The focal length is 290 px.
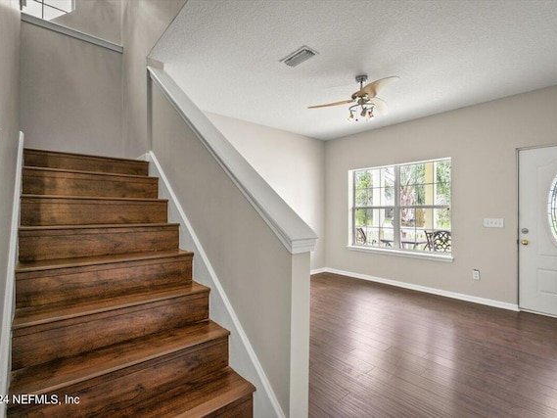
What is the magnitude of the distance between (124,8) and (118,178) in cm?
256

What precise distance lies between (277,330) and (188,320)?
606mm

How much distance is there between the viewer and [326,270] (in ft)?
19.1

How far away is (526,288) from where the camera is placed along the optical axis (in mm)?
3461

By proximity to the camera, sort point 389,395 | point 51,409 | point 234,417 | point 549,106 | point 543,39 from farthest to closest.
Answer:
point 549,106, point 543,39, point 389,395, point 234,417, point 51,409

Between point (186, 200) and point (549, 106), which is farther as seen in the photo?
point (549, 106)

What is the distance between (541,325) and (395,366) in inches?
81.8

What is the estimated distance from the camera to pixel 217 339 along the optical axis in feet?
5.12

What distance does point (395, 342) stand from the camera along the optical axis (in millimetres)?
2663

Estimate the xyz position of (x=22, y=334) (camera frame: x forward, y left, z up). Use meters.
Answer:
(1.24, 1.07, -0.52)

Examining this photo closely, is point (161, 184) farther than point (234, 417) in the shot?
Yes

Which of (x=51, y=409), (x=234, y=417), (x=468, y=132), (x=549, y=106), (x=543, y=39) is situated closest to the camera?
(x=51, y=409)

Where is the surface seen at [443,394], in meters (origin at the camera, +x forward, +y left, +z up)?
(1.89, -1.09, -1.23)

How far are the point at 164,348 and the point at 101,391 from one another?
28 cm

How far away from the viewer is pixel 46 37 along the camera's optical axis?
10.5 ft

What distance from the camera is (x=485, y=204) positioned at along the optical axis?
3.79 meters

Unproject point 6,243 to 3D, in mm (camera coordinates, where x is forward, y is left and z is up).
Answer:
(1334, 1216, -154)

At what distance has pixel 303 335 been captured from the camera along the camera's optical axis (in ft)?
4.50

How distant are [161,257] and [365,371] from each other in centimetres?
170

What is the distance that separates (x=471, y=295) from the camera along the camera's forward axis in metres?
3.90

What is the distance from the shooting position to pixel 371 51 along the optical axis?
103 inches

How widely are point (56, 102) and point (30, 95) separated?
0.21 metres
